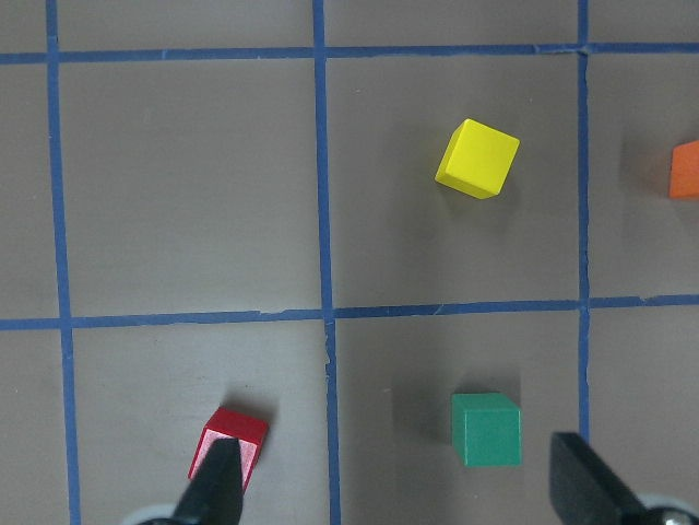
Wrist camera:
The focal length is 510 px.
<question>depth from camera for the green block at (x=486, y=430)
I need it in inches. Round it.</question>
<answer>~17 in</answer>
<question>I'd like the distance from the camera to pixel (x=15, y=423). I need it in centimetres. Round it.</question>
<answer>~47 cm</answer>
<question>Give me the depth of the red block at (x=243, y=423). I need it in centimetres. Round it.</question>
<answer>~46 cm</answer>
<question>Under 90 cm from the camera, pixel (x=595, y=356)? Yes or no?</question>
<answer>yes</answer>
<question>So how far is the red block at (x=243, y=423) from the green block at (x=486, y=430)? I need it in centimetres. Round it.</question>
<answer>~22 cm</answer>
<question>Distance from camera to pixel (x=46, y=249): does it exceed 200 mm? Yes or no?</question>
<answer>yes</answer>
